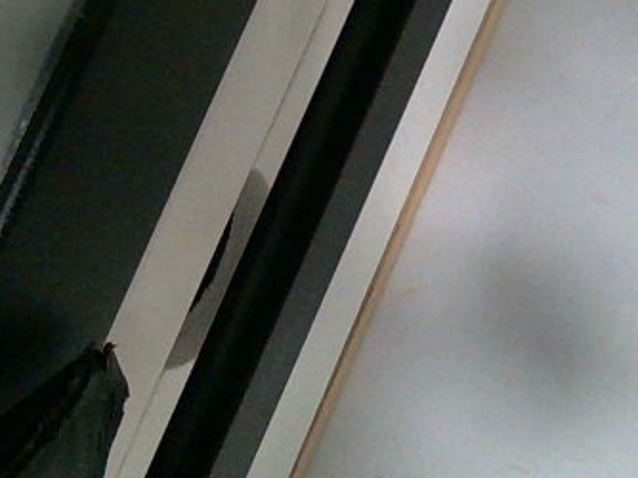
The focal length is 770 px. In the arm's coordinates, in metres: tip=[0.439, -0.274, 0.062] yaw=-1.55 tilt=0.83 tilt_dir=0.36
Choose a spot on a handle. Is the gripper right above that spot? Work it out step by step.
Handle: at (310, 186)
Spot straight below the gripper: (527, 375)
Error right in the image: about -0.007 m
Error up in the image: about 0.018 m
Image right, in the arm's axes = (cos(yaw), sin(yaw)) = (cos(-1.55), sin(-1.55)) = (0.021, -1.000)
Image up, in the arm's axes = (-sin(yaw), cos(yaw)) = (1.000, 0.021)
Move = error right * image right + error up * image up = -0.007 * (0.021, -1.000) + 0.018 * (1.000, 0.021) = (0.018, 0.007) m
Goal = tip + move = (0.439, -0.274) + (0.018, 0.007) = (0.457, -0.267) m
Distance to move = sqrt(0.018^2 + 0.007^2) = 0.019 m
Lined up (within 0.02 m)? 0.019 < 0.02, so yes
